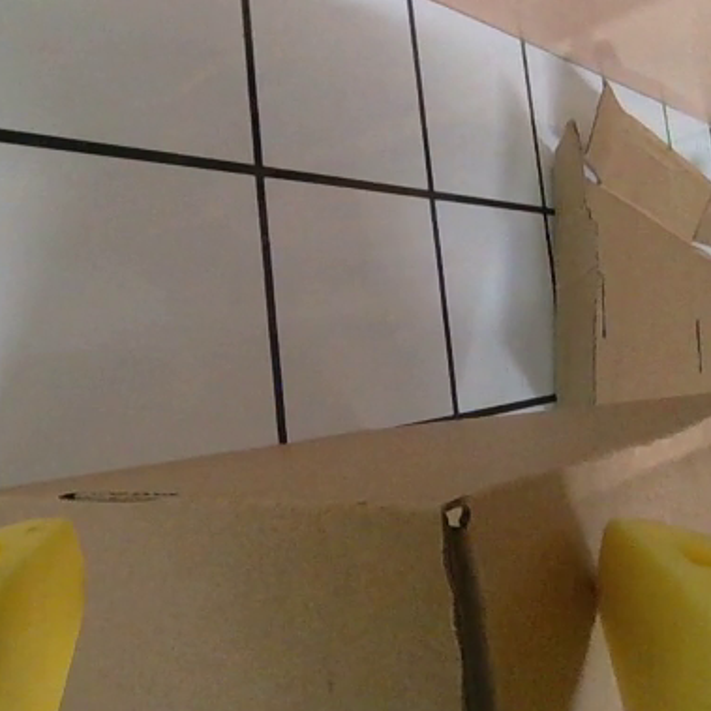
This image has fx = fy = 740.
How far is the cardboard located at column 396, row 576 from where the fingertips are in metres? Reply in plain English. -> The distance from the fingertips to the cardboard located at column 396, row 576 is 0.014 metres.
